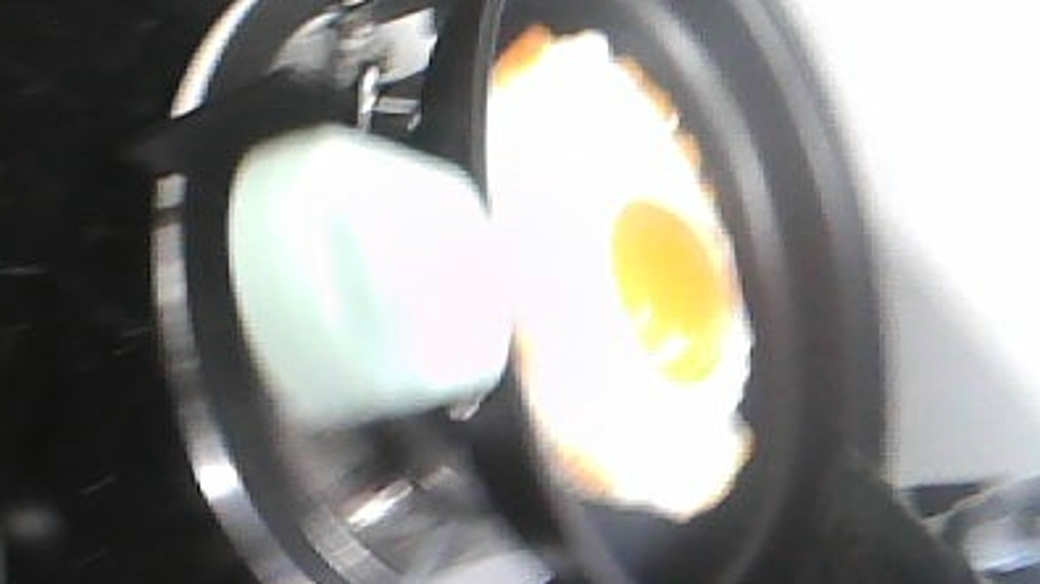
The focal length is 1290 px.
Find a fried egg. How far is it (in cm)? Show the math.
Location: (633, 335)
Opposite edges: (580, 32), (662, 515)
Size in pixels = √((662 - 580)² + (515 - 32)²) = 490 px
Real size ≈ 10.2 cm
Depth = focal length · real size / size in pixels = 1290 · 10.2 / 490 = 26.9 cm
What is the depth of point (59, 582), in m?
0.232
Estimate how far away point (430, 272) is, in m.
0.154
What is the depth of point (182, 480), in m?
0.257
